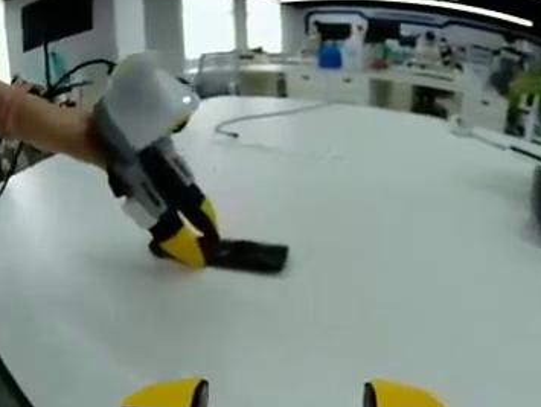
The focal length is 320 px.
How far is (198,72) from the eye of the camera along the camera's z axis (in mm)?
2710

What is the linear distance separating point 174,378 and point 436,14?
5673 mm

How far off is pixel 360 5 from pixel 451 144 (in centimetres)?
521.7

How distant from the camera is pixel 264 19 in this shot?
5.122m

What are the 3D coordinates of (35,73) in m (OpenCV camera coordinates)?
(-2.336, -1.338, 2.392)

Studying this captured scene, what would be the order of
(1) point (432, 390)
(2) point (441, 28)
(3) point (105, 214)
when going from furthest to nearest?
(2) point (441, 28), (3) point (105, 214), (1) point (432, 390)

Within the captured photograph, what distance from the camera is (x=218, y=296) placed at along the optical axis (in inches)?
11.00

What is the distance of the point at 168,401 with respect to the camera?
0.083m

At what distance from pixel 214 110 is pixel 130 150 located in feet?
2.764

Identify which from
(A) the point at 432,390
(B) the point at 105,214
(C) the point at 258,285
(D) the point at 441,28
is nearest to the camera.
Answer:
(A) the point at 432,390

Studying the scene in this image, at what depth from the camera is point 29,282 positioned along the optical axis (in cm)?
29.0

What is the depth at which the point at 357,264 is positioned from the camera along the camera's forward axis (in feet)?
1.026

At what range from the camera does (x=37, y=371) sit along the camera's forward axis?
188 millimetres

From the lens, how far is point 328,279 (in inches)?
11.60

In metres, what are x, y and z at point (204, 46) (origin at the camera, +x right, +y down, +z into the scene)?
(-0.979, -2.346, 4.319)

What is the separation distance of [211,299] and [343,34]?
4939 millimetres

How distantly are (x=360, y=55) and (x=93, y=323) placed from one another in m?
3.160

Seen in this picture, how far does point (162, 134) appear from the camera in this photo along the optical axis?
25.1 centimetres

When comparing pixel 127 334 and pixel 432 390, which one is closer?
pixel 432 390

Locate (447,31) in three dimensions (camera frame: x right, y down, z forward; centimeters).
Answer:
(268.0, -272.4, 390.8)

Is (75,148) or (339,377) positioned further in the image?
(75,148)

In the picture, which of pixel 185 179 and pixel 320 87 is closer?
pixel 185 179

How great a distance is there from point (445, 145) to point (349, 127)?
24.8cm
